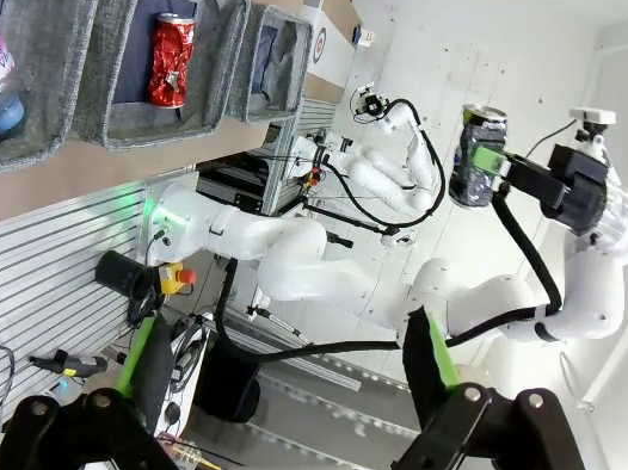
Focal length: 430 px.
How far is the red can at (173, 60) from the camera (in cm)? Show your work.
Actual size ≈ 4.5 cm
Opposite edges: (154, 59), (188, 62)
Size in the image = sqrt((188 - 154)^2 + (62 - 59)^2) = 34 px
Depth = focal length * actual size / size in the image = 430 * 4.5 / 34 = 56.9 cm
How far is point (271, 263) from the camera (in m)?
0.908
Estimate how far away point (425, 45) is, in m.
3.198
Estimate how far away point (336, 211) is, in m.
2.950
